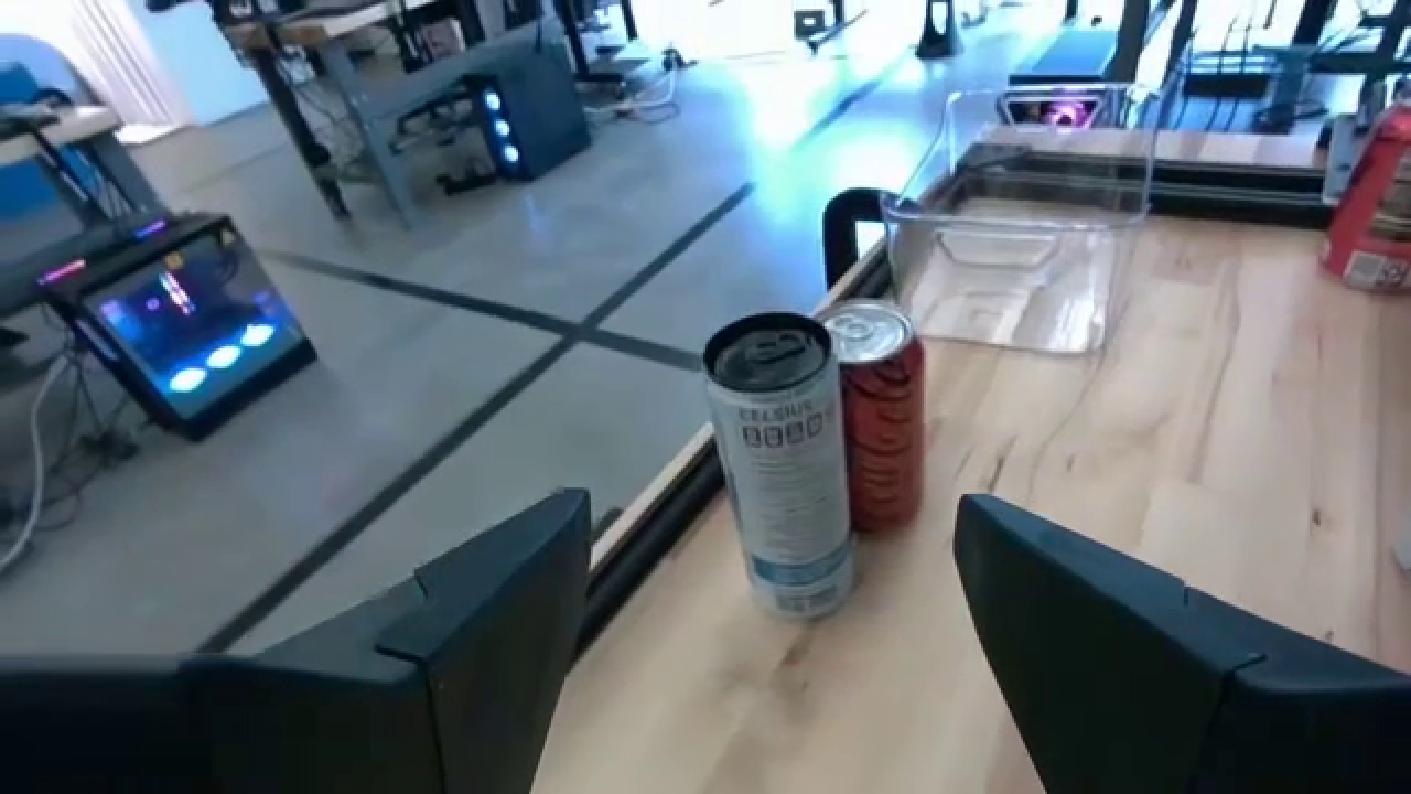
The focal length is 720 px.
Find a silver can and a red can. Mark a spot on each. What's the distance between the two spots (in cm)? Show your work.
Silver can: at (783, 468), depth ~ 30.1 cm
Red can: at (880, 413), depth ~ 34.9 cm
Offset in the image plane ~ 5.7 cm
Depth offset = 34.9 - 30.1 = 4.8 cm
Total distance = sqrt(offset in the image plane**2 + depth offset**2) = sqrt(5.7**2 + 4.8**2) = 7.5 cm
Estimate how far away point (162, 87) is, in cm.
441.8
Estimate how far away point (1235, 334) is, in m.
0.485
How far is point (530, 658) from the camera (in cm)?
8.0
